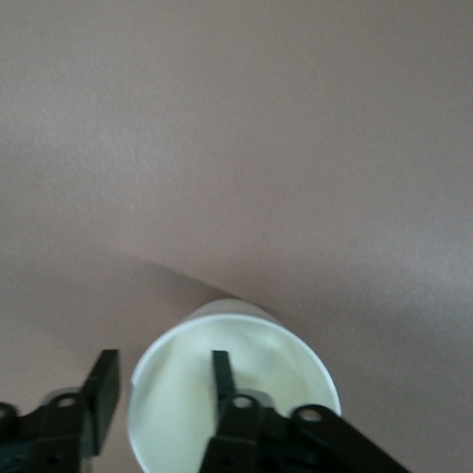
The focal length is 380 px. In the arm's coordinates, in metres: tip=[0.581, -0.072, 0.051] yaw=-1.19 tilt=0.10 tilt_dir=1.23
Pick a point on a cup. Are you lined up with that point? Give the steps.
Cup: pixel (171, 419)
Where the gripper would land: (165, 379)
Offset right in the image ~ 0.004 m
Offset up in the image ~ -0.014 m
Image right, in the arm's axes = (cos(yaw), sin(yaw)) = (cos(-1.19), sin(-1.19)) = (0.372, -0.928)
Image up, in the arm's axes = (-sin(yaw), cos(yaw)) = (0.928, 0.372)
Move = offset right * image right + offset up * image up = 0.004 * (0.372, -0.928) + (-0.014) * (0.928, 0.372) = (-0.012, -0.009) m
Target = tip + move = (0.581, -0.072) + (-0.012, -0.009) = (0.569, -0.081) m
Length of the move = sqrt((-0.012)**2 + (-0.009)**2) = 0.015 m
Lined up (within 0.02 m)? 0.015 < 0.02, so yes
